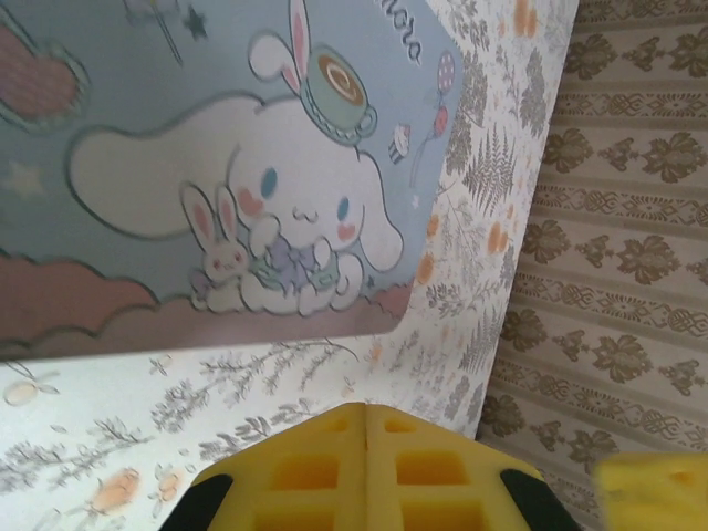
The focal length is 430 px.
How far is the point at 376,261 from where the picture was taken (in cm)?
17.0

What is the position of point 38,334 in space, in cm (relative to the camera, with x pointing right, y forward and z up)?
(-5.9, 7.9, -1.3)

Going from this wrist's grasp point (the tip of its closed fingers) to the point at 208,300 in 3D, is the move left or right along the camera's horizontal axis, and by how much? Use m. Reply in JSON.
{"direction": "left", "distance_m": 0.040}

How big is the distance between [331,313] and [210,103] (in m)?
0.08

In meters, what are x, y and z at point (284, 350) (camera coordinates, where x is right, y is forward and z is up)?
(-0.043, 0.252, -0.049)

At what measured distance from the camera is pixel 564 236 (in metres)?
0.65

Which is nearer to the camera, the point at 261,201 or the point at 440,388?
the point at 261,201

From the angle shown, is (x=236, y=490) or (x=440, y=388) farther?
(x=440, y=388)

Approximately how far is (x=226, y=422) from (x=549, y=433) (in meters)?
0.57

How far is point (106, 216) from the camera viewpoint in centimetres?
8.4

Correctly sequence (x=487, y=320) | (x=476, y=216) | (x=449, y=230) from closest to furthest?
(x=449, y=230), (x=476, y=216), (x=487, y=320)

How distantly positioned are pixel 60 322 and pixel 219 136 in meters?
0.05

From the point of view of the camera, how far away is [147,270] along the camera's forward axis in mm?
94

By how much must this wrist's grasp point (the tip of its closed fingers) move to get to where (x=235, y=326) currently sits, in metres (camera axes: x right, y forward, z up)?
(-0.035, 0.024, 0.018)

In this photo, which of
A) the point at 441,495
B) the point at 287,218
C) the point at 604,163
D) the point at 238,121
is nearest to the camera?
the point at 441,495

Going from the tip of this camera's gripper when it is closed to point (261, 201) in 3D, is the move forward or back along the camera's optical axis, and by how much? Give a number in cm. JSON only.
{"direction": "forward", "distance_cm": 2.2}

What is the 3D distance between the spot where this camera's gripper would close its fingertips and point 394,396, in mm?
308

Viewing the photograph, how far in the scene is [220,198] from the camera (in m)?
0.10

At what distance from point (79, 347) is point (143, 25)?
64 mm

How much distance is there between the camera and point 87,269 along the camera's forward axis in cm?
8.4

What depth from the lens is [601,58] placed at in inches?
24.88

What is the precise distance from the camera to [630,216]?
60.0 centimetres

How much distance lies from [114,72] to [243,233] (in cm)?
4.6

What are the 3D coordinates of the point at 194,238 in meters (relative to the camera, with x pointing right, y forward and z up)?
(-0.039, 0.101, 0.007)

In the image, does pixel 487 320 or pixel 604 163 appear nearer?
pixel 487 320

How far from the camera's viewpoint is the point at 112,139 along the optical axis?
82mm
